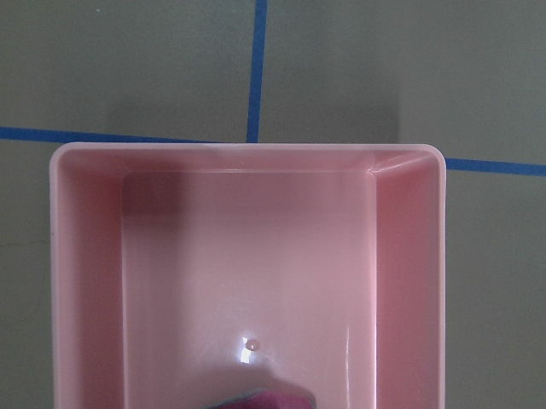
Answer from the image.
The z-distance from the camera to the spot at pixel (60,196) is 24 cm.
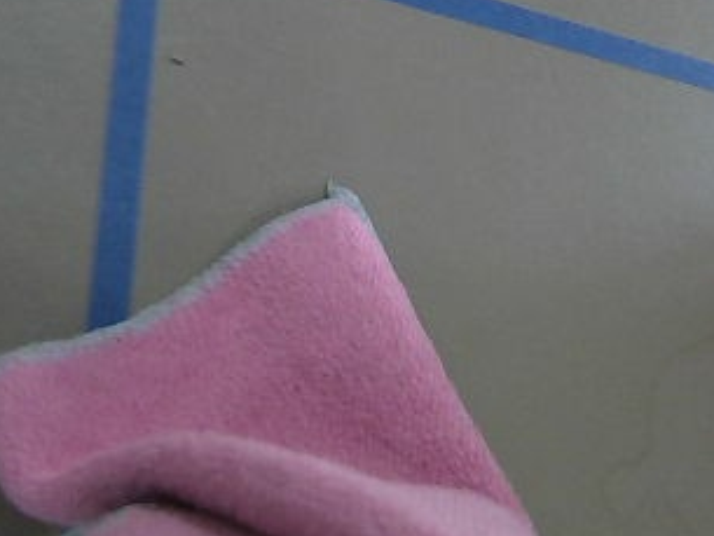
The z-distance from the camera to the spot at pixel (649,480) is 33 cm.
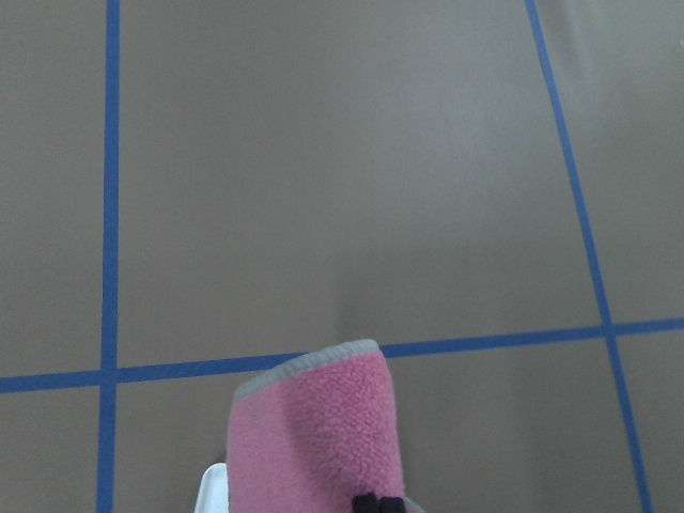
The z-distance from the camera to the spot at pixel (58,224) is 35 cm.
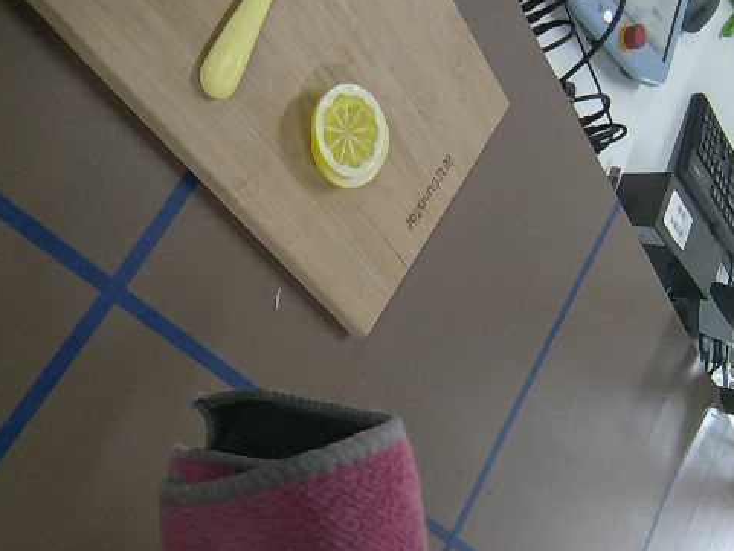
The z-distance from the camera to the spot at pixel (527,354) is 67 cm.
